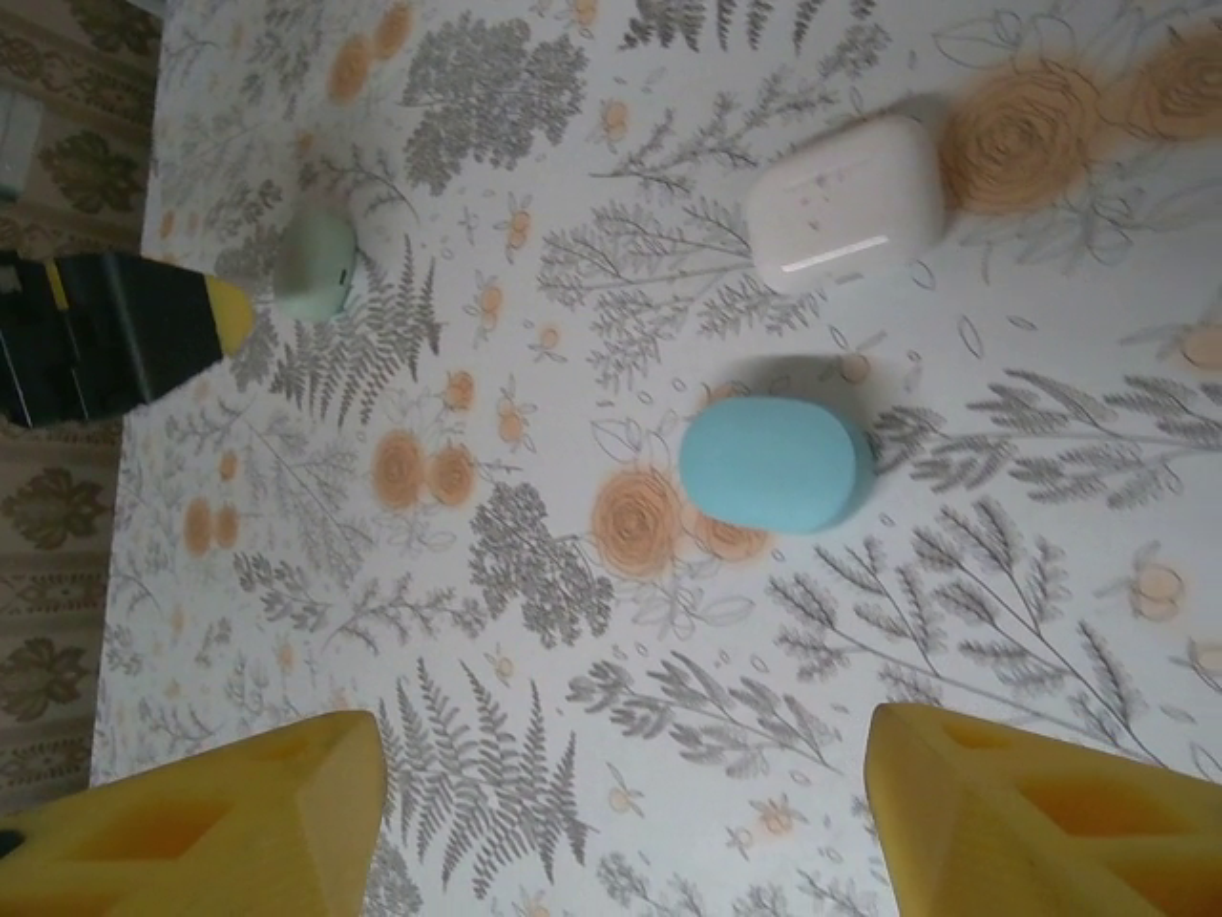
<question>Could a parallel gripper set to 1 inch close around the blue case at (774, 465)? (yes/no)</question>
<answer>no</answer>
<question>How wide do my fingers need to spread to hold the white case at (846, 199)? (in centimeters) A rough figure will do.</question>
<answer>6 centimeters</answer>
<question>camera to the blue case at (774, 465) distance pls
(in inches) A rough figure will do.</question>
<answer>9 inches</answer>
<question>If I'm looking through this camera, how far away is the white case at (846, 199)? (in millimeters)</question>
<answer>219 millimeters</answer>
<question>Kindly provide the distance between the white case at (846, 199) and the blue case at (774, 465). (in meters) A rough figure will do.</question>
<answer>0.08 meters</answer>
